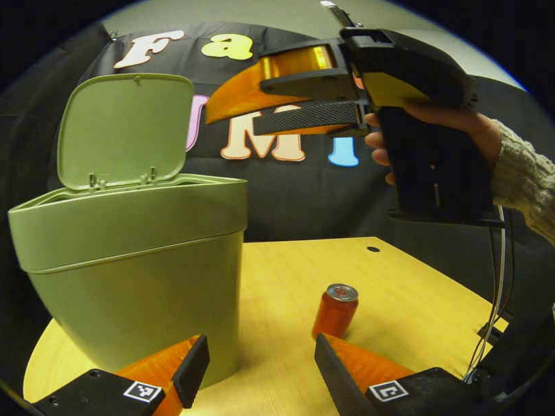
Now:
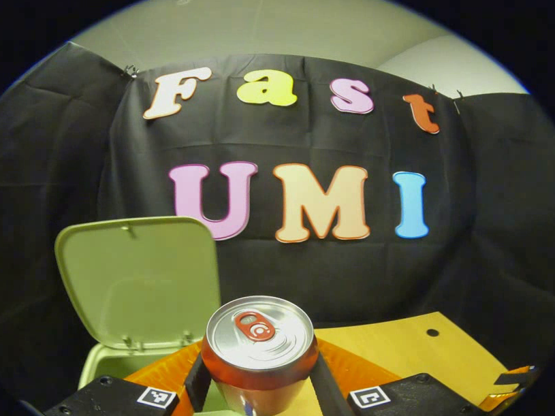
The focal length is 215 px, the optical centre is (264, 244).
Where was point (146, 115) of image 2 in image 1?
[116, 65]
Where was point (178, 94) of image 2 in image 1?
[150, 50]
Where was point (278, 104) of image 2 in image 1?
[235, 58]
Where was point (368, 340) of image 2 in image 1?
[313, 251]
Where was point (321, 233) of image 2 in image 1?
[261, 153]
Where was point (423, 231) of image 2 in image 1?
[354, 161]
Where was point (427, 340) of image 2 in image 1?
[370, 254]
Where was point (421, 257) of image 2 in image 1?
[352, 183]
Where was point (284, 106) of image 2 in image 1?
[240, 59]
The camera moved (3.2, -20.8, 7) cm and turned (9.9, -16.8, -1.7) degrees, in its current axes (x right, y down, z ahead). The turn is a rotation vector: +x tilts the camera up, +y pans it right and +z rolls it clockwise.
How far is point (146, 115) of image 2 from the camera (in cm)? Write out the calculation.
Same point in image 1: (116, 65)
Lens distortion: too large to triangulate
Depth by eye ≈ 59.2 cm
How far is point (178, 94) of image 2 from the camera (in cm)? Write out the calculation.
Same point in image 1: (150, 50)
Lens distortion: too large to triangulate
Depth by eye ≈ 58.5 cm
